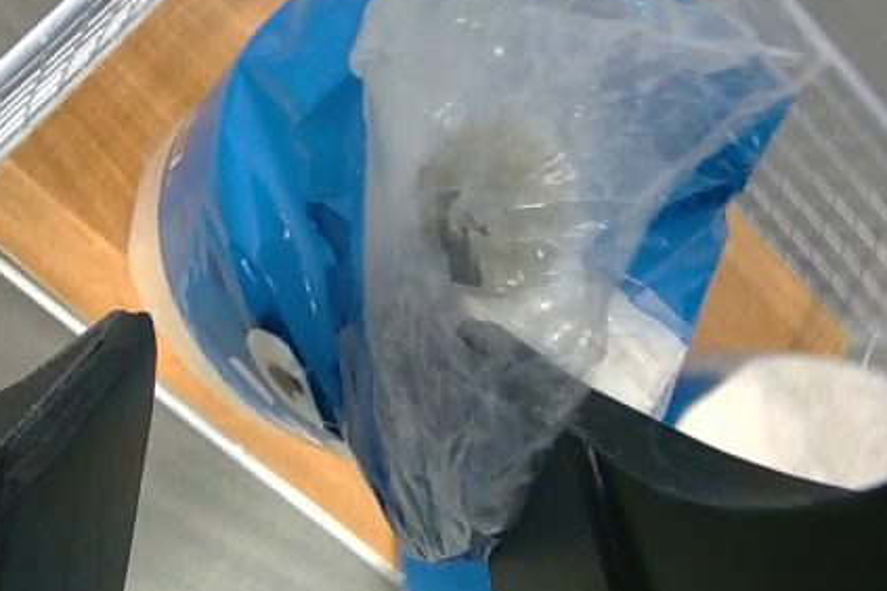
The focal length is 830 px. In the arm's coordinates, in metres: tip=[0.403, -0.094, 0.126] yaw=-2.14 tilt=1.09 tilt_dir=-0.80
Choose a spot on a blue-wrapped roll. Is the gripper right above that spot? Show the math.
Blue-wrapped roll: at (282, 216)
Where the gripper would land: (306, 342)
Gap right in the image ≈ -0.019 m
Gap up in the image ≈ 0.015 m
Image right, in the arm's axes = (cos(yaw), sin(yaw)) = (cos(-2.14), sin(-2.14)) = (-0.539, -0.842)
Image up, in the arm's axes = (-sin(yaw), cos(yaw)) = (0.842, -0.539)
Move = gap right × image right + gap up × image up = -0.019 × (-0.539, -0.842) + 0.015 × (0.842, -0.539) = (0.023, 0.008) m
Goal = tip + move = (0.403, -0.094) + (0.023, 0.008) = (0.426, -0.086) m
Length of the move = √(0.023² + 0.008²) = 0.024 m
Lined up (within 0.02 m)? 0.024 ≥ 0.02, so no
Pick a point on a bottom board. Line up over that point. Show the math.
Bottom board: at (105, 133)
Where the gripper would land: (306, 342)
Gap right in the image ≈ -0.023 m
Gap up in the image ≈ 0.064 m
Image right, in the arm's axes = (cos(yaw), sin(yaw)) = (cos(-2.14), sin(-2.14)) = (-0.539, -0.842)
Image up, in the arm's axes = (-sin(yaw), cos(yaw)) = (0.842, -0.539)
Move = gap right × image right + gap up × image up = -0.023 × (-0.539, -0.842) + 0.064 × (0.842, -0.539) = (0.066, -0.015) m
Goal = tip + move = (0.403, -0.094) + (0.066, -0.015) = (0.469, -0.109) m
Length of the move = √(0.066² + (-0.015)²) = 0.068 m
Lined up to begin with (within 0.02 m)? 0.068 ≥ 0.02, so no
